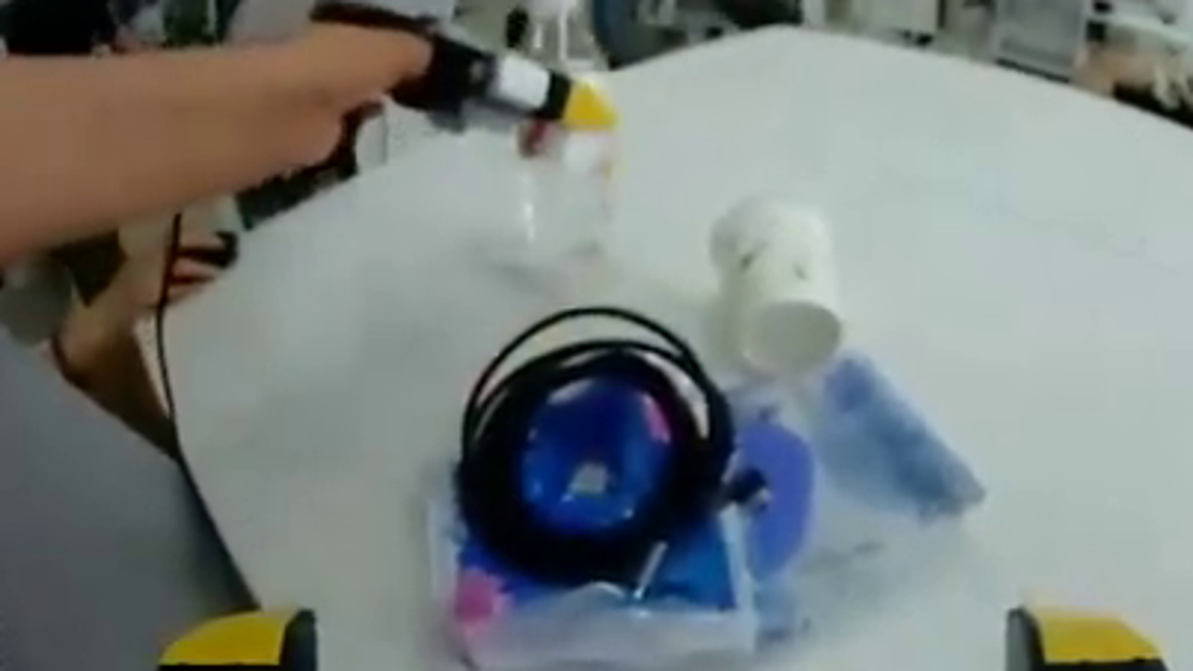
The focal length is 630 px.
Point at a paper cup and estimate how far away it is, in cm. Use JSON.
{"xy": [781, 319], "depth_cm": 29.6}
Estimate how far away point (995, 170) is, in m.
0.531
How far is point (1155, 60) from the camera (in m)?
1.902
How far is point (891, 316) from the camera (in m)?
0.357
